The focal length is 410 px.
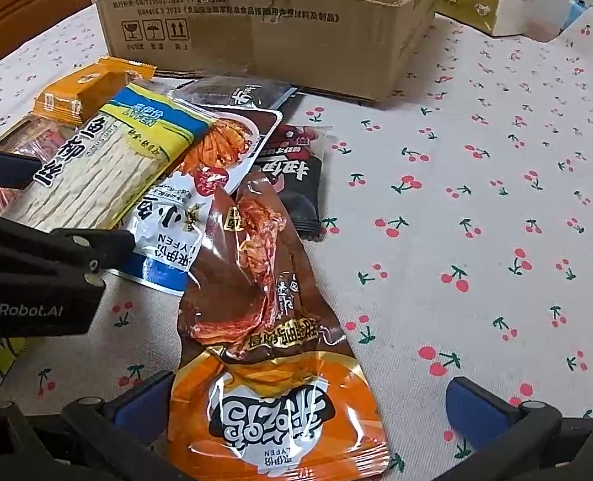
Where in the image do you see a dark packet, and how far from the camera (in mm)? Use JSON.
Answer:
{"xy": [293, 169], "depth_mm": 206}

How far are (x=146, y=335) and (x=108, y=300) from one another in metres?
0.029

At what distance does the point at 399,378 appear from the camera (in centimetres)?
14.8

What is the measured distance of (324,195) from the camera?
0.707ft

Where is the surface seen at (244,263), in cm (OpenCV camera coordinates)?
(-2.0, 0.9, 15.9)

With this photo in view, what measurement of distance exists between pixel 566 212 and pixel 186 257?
0.709ft

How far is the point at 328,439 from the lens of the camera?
12.9cm

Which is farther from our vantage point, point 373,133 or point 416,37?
point 416,37

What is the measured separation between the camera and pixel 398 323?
0.164m

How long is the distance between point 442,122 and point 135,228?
0.208 m

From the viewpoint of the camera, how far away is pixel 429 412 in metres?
0.138

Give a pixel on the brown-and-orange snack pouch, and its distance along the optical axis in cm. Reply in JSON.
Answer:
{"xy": [267, 347], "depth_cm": 13.8}

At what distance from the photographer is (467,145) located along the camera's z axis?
0.248 meters

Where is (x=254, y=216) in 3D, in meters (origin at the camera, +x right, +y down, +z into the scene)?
(-0.017, -0.010, 0.171)

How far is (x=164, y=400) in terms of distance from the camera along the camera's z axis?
12.2cm

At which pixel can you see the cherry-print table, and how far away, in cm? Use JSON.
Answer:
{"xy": [521, 212], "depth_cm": 20.8}

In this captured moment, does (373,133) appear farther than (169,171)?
Yes

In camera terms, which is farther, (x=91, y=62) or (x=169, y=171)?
(x=91, y=62)

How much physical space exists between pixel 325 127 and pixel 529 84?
23.0 centimetres

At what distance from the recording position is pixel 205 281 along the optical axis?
0.156 meters
